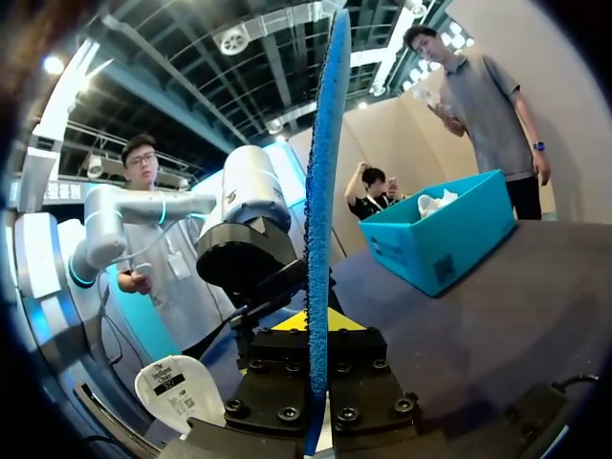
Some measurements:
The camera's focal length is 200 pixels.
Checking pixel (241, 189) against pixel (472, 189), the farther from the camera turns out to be pixel (472, 189).
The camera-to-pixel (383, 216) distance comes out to 65.3 centimeters.
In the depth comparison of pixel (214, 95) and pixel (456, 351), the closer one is pixel (456, 351).
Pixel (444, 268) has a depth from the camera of 30.0 centimeters.
